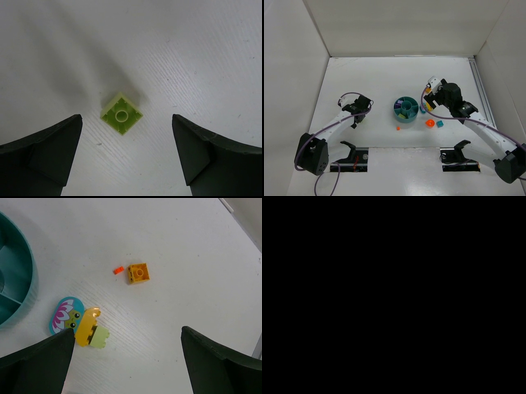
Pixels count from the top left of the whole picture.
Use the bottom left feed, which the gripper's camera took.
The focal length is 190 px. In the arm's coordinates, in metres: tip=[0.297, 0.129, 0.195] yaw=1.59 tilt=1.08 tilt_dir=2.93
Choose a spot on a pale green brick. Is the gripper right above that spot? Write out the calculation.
Pale green brick: at (99, 336)
Going straight down, the gripper lands at: (94, 334)
Offset right in the picture ≈ 0.007 m
Offset up in the picture ≈ -0.003 m
Picture right, in the arm's axes = (cos(yaw), sin(yaw)) = (cos(1.59), sin(1.59)) = (-0.019, 1.000)
Picture up, in the arm's axes = (-sin(yaw), cos(yaw)) = (-1.000, -0.019)
Move = offset right × picture right + offset up × picture up = 0.007 × (-0.019, 1.000) + (-0.003) × (-1.000, -0.019) = (0.003, 0.007) m
Goal = tip + move = (0.297, 0.129) + (0.003, 0.007) = (0.300, 0.136) m
Distance to move = √(0.003² + 0.007²) = 0.008 m
Lined up (within 0.02 m)? 0.008 < 0.02, so yes
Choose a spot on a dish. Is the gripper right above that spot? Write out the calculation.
Dish: at (12, 271)
Going straight down, the gripper lands at: (94, 334)
Offset right in the picture ≈ -0.114 m
Offset up in the picture ≈ 0.086 m
Picture right, in the arm's axes = (cos(yaw), sin(yaw)) = (cos(1.59), sin(1.59)) = (-0.019, 1.000)
Picture up, in the arm's axes = (-sin(yaw), cos(yaw)) = (-1.000, -0.019)
Move = offset right × picture right + offset up × picture up = -0.114 × (-0.019, 1.000) + 0.086 × (-1.000, -0.019) = (-0.084, -0.116) m
Goal = tip + move = (0.297, 0.129) + (-0.084, -0.116) = (0.213, 0.013) m
Distance to move = √((-0.084)² + (-0.116)²) = 0.143 m
Lined up (within 0.02 m)? 0.143 ≥ 0.02, so no
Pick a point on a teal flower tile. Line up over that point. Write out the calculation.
Teal flower tile: at (65, 314)
Going straight down, the gripper lands at: (94, 334)
Offset right in the picture ≈ -0.043 m
Offset up in the picture ≈ 0.028 m
Picture right, in the arm's axes = (cos(yaw), sin(yaw)) = (cos(1.59), sin(1.59)) = (-0.019, 1.000)
Picture up, in the arm's axes = (-sin(yaw), cos(yaw)) = (-1.000, -0.019)
Move = offset right × picture right + offset up × picture up = -0.043 × (-0.019, 1.000) + 0.028 × (-1.000, -0.019) = (-0.027, -0.044) m
Goal = tip + move = (0.297, 0.129) + (-0.027, -0.044) = (0.270, 0.085) m
Distance to move = √((-0.027)² + (-0.044)²) = 0.052 m
Already lined up (within 0.02 m)? 0.052 ≥ 0.02, so no
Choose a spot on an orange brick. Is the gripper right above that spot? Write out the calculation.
Orange brick: at (138, 272)
Going straight down, the gripper lands at: (94, 334)
Offset right in the picture ≈ 0.079 m
Offset up in the picture ≈ 0.111 m
Picture right, in the arm's axes = (cos(yaw), sin(yaw)) = (cos(1.59), sin(1.59)) = (-0.019, 1.000)
Picture up, in the arm's axes = (-sin(yaw), cos(yaw)) = (-1.000, -0.019)
Move = offset right × picture right + offset up × picture up = 0.079 × (-0.019, 1.000) + 0.111 × (-1.000, -0.019) = (-0.113, 0.077) m
Goal = tip + move = (0.297, 0.129) + (-0.113, 0.077) = (0.184, 0.206) m
Distance to move = √((-0.113)² + 0.077²) = 0.137 m
Lined up (within 0.02 m)? 0.137 ≥ 0.02, so no
